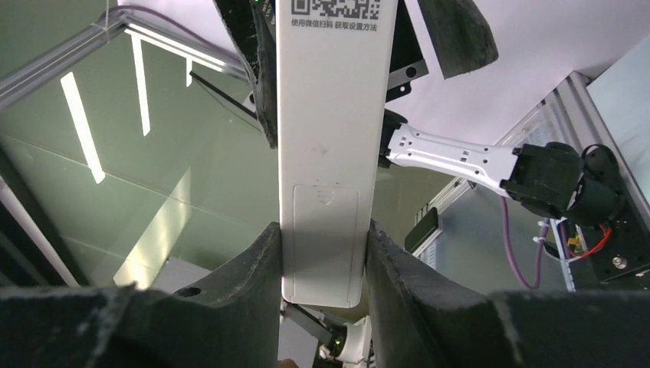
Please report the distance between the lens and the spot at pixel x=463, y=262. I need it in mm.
About 728 millimeters.
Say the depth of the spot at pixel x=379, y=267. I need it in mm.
The spot at pixel x=379, y=267 sits about 100 millimeters away.
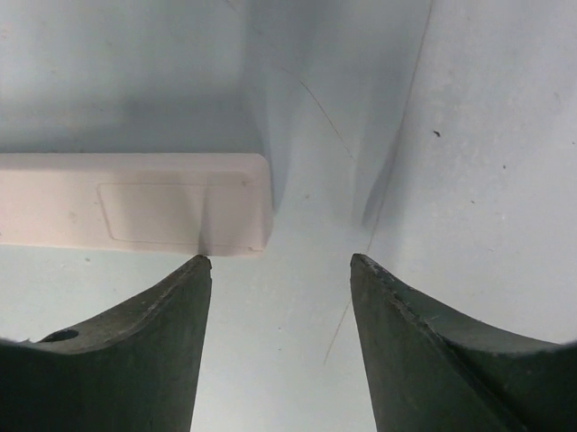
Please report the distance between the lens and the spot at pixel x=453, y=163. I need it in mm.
About 139 millimeters.
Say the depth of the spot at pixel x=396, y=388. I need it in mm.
The spot at pixel x=396, y=388 sits about 90 millimeters away.
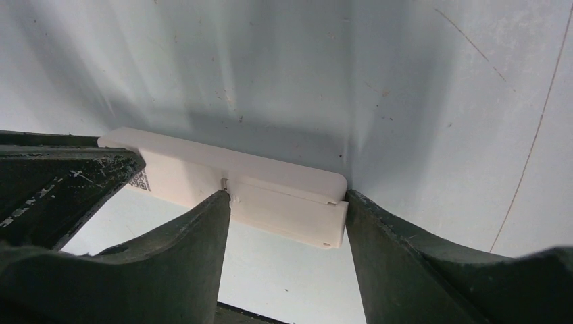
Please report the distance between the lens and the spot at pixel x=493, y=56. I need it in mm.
About 86 millimeters.
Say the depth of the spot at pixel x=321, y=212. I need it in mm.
The spot at pixel x=321, y=212 sits about 119 millimeters away.
